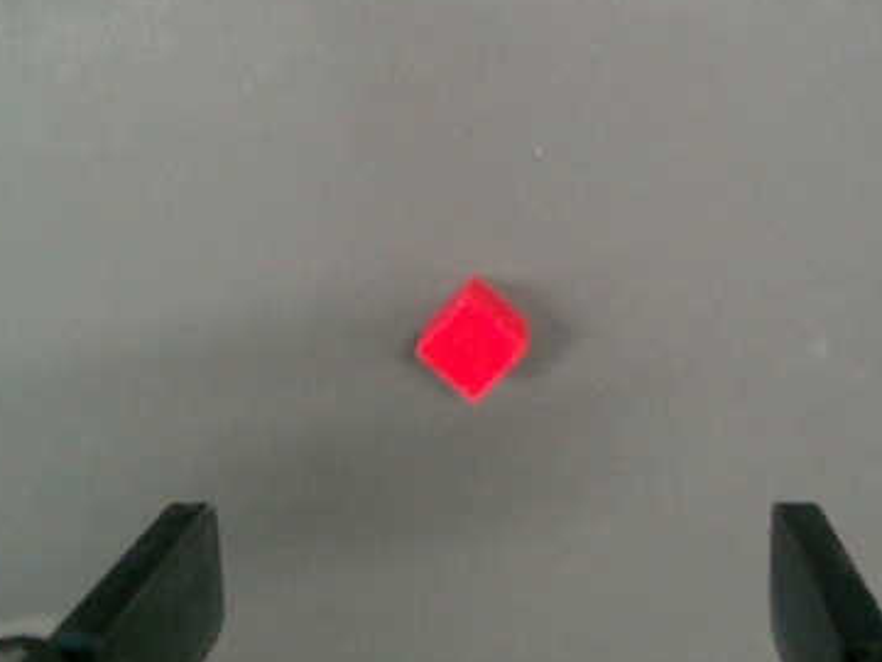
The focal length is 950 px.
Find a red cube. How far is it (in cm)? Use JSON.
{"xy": [474, 342], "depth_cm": 42.2}
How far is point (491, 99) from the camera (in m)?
0.431
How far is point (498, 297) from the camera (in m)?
0.444
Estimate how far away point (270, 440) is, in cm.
45.5
